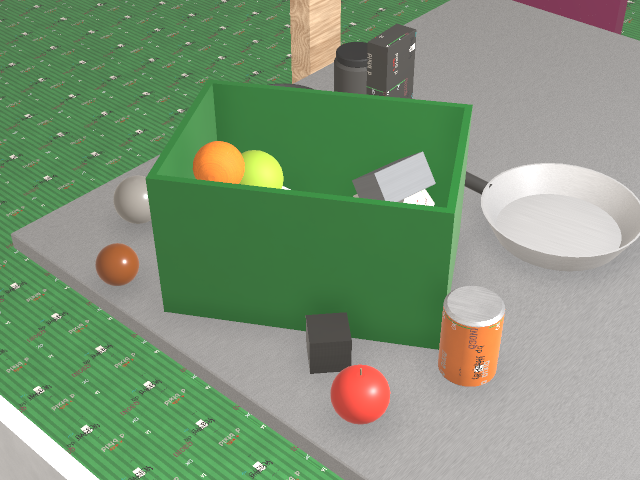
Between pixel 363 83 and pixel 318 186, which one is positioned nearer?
pixel 318 186

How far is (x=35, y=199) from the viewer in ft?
9.362

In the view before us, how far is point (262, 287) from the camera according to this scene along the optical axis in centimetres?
125.6

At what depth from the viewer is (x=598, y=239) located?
1.436m

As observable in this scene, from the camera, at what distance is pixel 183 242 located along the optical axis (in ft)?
4.059

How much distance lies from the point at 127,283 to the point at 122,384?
0.961 metres

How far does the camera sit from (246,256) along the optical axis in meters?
1.229

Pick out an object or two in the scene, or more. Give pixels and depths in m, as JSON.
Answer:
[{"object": "ball", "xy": [117, 264], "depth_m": 1.325}, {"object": "cube", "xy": [328, 342], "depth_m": 1.194}]

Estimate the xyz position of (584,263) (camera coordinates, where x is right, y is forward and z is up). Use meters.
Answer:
(0.373, 1.359, -0.033)

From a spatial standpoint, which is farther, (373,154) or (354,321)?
(373,154)

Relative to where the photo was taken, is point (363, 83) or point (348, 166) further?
point (363, 83)

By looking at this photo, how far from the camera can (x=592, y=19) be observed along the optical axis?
8.980 feet

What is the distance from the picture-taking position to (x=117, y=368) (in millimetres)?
2295

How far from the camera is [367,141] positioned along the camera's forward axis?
138.4 cm

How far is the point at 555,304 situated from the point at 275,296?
0.389m

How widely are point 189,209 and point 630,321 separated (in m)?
0.608

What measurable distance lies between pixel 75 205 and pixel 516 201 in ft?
2.280

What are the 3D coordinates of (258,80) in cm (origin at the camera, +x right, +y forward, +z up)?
(-21.9, 342.9, 56.8)
